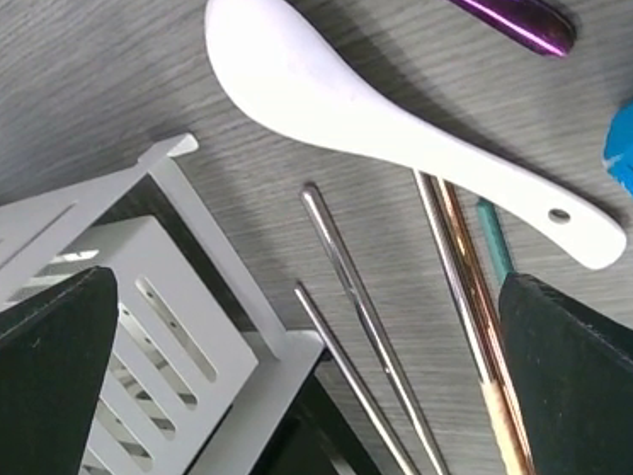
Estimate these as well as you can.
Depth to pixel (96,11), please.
approx. 22.3cm
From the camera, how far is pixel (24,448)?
approx. 10.6cm
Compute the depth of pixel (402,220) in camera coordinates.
approx. 22.0cm
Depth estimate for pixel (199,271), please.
approx. 28.9cm
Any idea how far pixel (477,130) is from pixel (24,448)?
approx. 13.5cm
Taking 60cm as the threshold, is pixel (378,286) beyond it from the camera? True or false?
false
